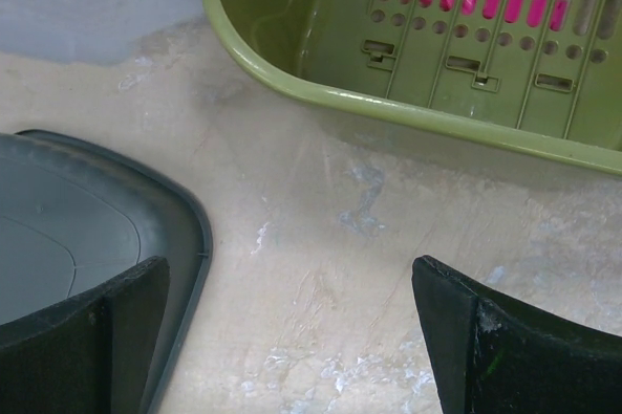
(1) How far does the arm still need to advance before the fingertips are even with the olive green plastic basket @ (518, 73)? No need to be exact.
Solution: Around 19 cm forward.
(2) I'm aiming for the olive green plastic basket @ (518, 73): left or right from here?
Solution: right
